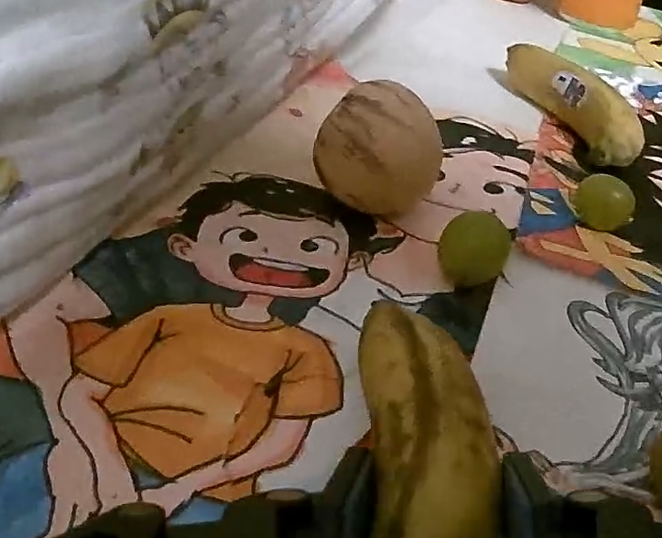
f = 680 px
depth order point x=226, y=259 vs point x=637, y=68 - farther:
Point x=637, y=68.
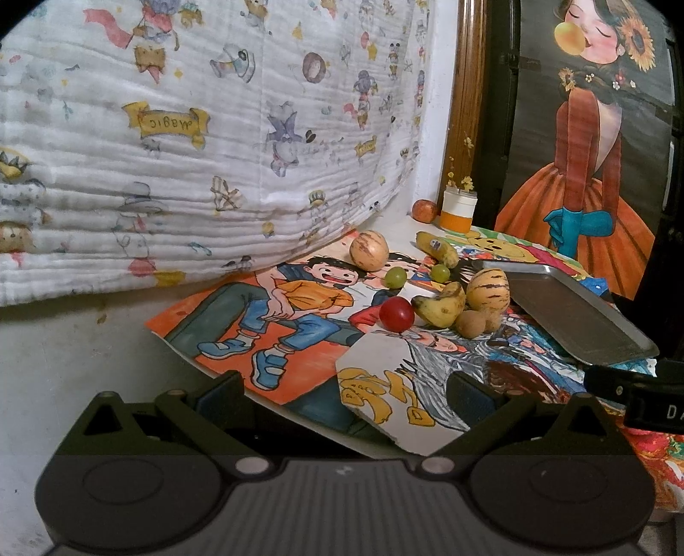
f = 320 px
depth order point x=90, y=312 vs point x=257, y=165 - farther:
Point x=257, y=165.
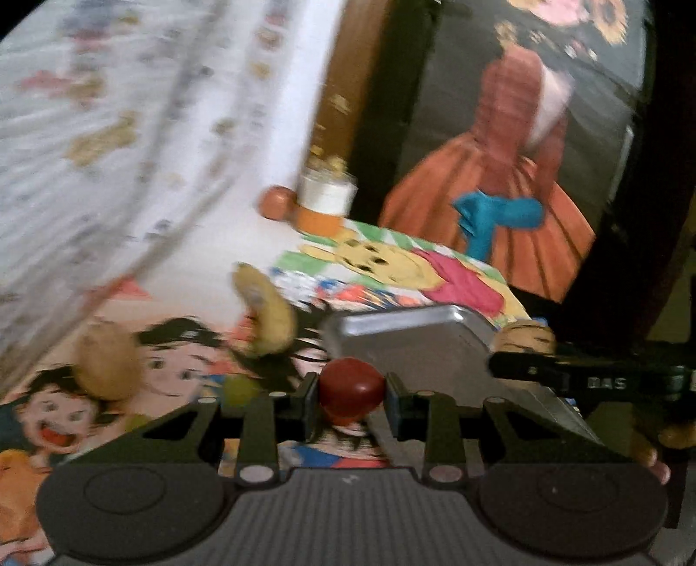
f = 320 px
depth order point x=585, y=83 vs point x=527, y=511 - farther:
Point x=585, y=83.
